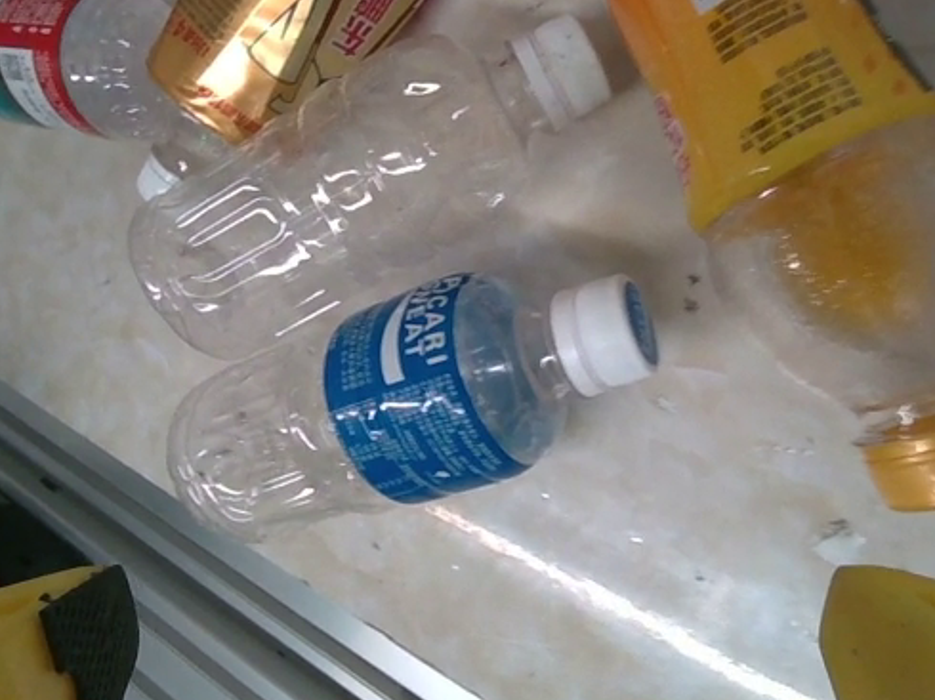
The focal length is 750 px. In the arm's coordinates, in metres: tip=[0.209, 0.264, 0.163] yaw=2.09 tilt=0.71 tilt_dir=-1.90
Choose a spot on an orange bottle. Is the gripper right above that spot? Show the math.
Orange bottle: at (798, 103)
Where the gripper would land: (724, 464)
Gap right in the image ≈ 0.030 m
Gap up in the image ≈ 0.087 m
Image right, in the arm's axes = (cos(yaw), sin(yaw)) = (cos(2.09), sin(2.09)) = (-0.496, 0.868)
Image up, in the arm's axes = (-sin(yaw), cos(yaw)) = (-0.868, -0.496)
Move = gap right × image right + gap up × image up = 0.030 × (-0.496, 0.868) + 0.087 × (-0.868, -0.496) = (-0.090, -0.017) m
Target = tip + move = (0.209, 0.264) + (-0.090, -0.017) = (0.119, 0.247) m
Length of the move = √((-0.090)² + (-0.017)²) = 0.092 m
Lined up (within 0.02 m)? 0.092 ≥ 0.02, so no
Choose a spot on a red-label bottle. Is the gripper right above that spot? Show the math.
Red-label bottle: at (16, 48)
Where the gripper would land: (724, 464)
Gap right in the image ≈ -0.257 m
Gap up in the image ≈ 0.157 m
Image right, in the arm's axes = (cos(yaw), sin(yaw)) = (cos(2.09), sin(2.09)) = (-0.496, 0.868)
Image up, in the arm's axes = (-sin(yaw), cos(yaw)) = (-0.868, -0.496)
Move = gap right × image right + gap up × image up = -0.257 × (-0.496, 0.868) + 0.157 × (-0.868, -0.496) = (-0.009, -0.301) m
Target = tip + move = (0.209, 0.264) + (-0.009, -0.301) = (0.200, -0.037) m
Length of the move = √((-0.009)² + (-0.301)²) = 0.301 m
Lined up (within 0.02 m)? 0.301 ≥ 0.02, so no
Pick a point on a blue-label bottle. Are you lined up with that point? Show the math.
Blue-label bottle: at (434, 399)
Where the gripper would land: (724, 464)
Gap right in the image ≈ -0.063 m
Gap up in the image ≈ 0.021 m
Image right, in the arm's axes = (cos(yaw), sin(yaw)) = (cos(2.09), sin(2.09)) = (-0.496, 0.868)
Image up, in the arm's axes = (-sin(yaw), cos(yaw)) = (-0.868, -0.496)
Move = gap right × image right + gap up × image up = -0.063 × (-0.496, 0.868) + 0.021 × (-0.868, -0.496) = (0.013, -0.065) m
Target = tip + move = (0.209, 0.264) + (0.013, -0.065) = (0.222, 0.199) m
Length of the move = √(0.013² + (-0.065)²) = 0.066 m
Lined up (within 0.02 m)? 0.066 ≥ 0.02, so no
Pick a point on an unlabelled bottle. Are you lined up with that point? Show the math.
Unlabelled bottle: at (361, 180)
Where the gripper would land: (724, 464)
Gap right in the image ≈ -0.095 m
Gap up in the image ≈ 0.086 m
Image right, in the arm's axes = (cos(yaw), sin(yaw)) = (cos(2.09), sin(2.09)) = (-0.496, 0.868)
Image up, in the arm's axes = (-sin(yaw), cos(yaw)) = (-0.868, -0.496)
Move = gap right × image right + gap up × image up = -0.095 × (-0.496, 0.868) + 0.086 × (-0.868, -0.496) = (-0.028, -0.125) m
Target = tip + move = (0.209, 0.264) + (-0.028, -0.125) = (0.181, 0.139) m
Length of the move = √((-0.028)² + (-0.125)²) = 0.128 m
Lined up (within 0.02 m)? 0.128 ≥ 0.02, so no
